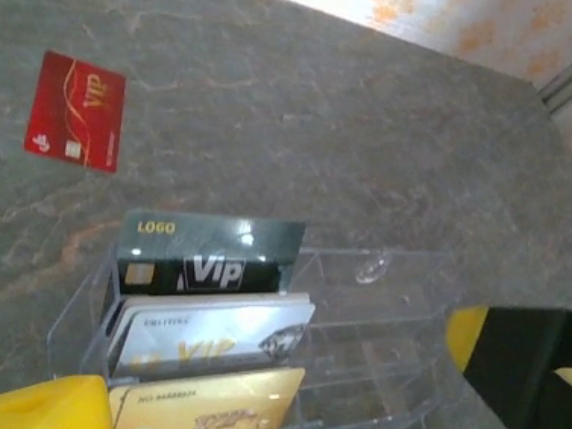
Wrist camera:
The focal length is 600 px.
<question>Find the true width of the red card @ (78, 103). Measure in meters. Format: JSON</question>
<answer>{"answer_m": 0.053}</answer>
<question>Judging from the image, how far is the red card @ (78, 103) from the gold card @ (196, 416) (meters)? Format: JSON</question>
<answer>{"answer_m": 0.220}</answer>
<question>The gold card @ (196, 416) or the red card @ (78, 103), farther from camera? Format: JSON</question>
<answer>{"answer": "red card"}</answer>
